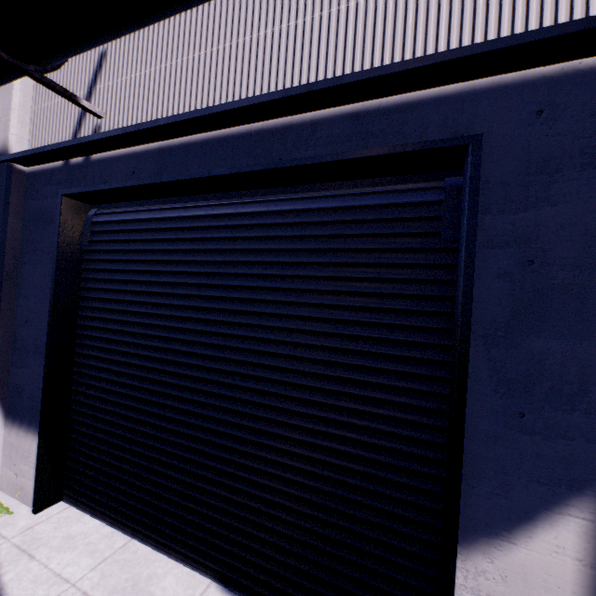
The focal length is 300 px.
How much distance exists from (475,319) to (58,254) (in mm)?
5049

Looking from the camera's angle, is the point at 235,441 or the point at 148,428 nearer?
the point at 235,441

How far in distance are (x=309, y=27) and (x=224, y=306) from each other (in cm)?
286

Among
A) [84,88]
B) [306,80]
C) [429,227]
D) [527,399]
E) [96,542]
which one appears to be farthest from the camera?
[84,88]

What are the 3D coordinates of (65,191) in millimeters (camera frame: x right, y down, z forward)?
(-3180, -1459, 4078)

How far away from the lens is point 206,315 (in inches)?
137

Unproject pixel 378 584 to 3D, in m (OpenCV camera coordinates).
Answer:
(0.71, 2.52, 2.63)

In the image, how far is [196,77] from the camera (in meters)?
3.31

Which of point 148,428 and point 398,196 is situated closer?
point 398,196

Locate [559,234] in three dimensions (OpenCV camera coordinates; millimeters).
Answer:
(1758, -429, 2006)

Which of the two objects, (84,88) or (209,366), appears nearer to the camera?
(209,366)

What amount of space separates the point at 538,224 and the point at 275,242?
7.24ft

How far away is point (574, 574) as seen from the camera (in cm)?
191

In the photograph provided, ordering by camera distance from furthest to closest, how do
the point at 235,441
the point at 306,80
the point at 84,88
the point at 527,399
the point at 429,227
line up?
1. the point at 84,88
2. the point at 235,441
3. the point at 306,80
4. the point at 429,227
5. the point at 527,399

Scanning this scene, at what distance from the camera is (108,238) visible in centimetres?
420

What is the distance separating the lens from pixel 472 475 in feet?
7.02

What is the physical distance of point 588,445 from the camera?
75.0 inches

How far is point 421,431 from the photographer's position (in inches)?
100

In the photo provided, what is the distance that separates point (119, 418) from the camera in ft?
13.0

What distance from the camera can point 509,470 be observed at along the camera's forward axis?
81.0 inches

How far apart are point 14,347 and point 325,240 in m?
4.97

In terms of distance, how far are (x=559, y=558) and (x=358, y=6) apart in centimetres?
446

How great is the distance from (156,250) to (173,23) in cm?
265
